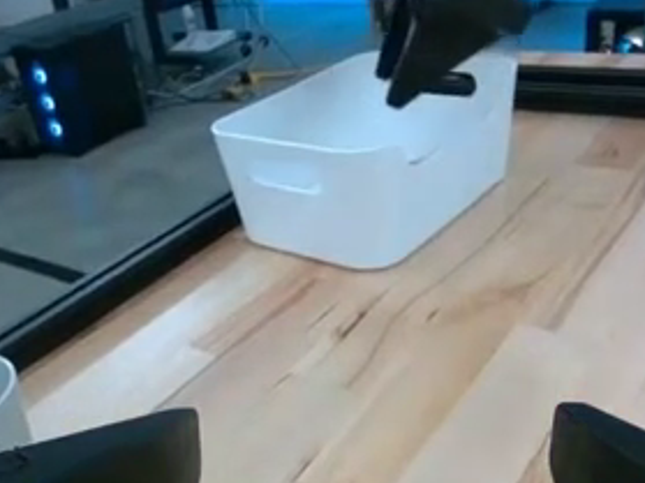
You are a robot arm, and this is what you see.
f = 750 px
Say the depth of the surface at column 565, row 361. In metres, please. Roughly 0.363 m from the viewpoint.
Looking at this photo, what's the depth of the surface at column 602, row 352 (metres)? I'd say 0.366 m.
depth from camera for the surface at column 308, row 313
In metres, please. Depth: 0.431 m.
